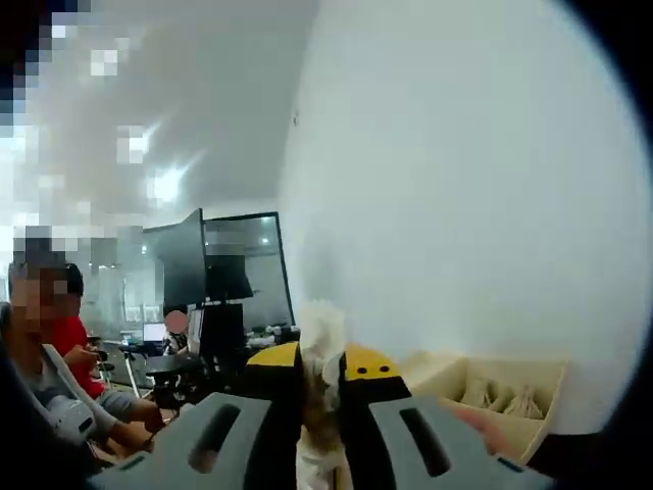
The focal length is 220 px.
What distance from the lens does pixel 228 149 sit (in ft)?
5.481

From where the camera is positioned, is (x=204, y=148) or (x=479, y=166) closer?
(x=479, y=166)

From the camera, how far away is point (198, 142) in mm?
1485

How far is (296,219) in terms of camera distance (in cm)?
169.1

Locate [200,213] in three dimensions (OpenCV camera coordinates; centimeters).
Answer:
(-46.6, -11.6, 71.5)

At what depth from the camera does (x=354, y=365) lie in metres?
0.087

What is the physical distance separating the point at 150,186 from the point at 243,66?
1669 mm

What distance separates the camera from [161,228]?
2.358 metres

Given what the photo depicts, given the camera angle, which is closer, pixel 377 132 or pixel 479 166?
pixel 479 166

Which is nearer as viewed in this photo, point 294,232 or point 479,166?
point 479,166

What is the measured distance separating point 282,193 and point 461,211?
2.122m

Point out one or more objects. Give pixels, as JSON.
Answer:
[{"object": "open wooden box", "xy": [497, 393]}, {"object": "frilled white fabric", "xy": [323, 347]}]

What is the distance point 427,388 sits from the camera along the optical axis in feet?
0.812

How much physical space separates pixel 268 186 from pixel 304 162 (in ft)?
3.984

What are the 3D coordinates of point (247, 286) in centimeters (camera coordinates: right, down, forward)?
(-53.5, 29.1, 142.2)

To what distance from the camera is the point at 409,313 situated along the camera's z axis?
0.479 m

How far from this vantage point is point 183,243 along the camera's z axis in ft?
2.577

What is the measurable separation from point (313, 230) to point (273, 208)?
165.5cm
